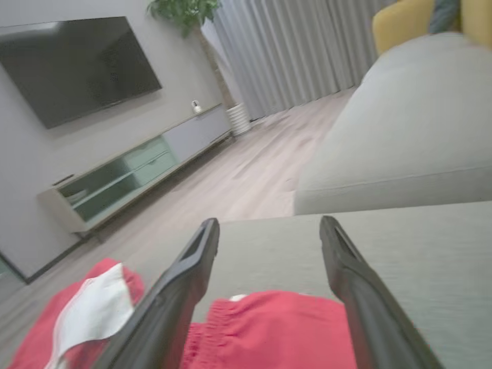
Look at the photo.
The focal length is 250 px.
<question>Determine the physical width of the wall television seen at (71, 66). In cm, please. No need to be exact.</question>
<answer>74 cm</answer>
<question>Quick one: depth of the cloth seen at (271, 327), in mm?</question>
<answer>167 mm</answer>
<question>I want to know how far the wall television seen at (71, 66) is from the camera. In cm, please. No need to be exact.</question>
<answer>197 cm</answer>
